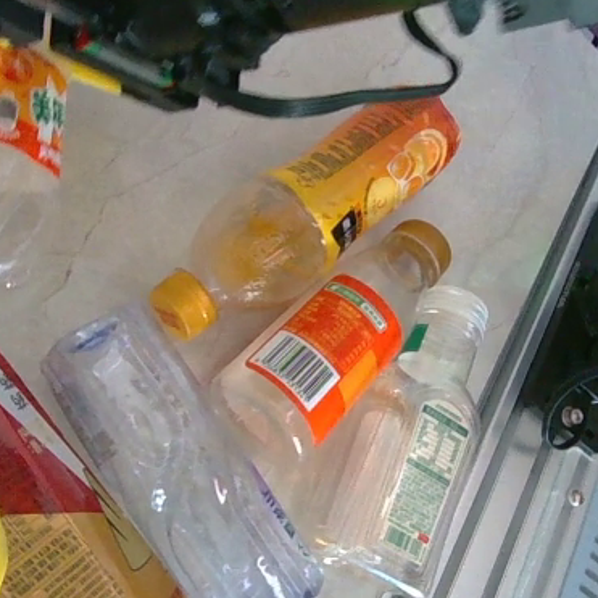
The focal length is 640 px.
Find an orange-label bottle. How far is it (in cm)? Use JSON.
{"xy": [326, 357], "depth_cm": 29.5}
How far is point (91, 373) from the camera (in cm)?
27.1
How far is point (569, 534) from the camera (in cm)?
40.0
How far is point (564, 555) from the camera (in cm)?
39.5
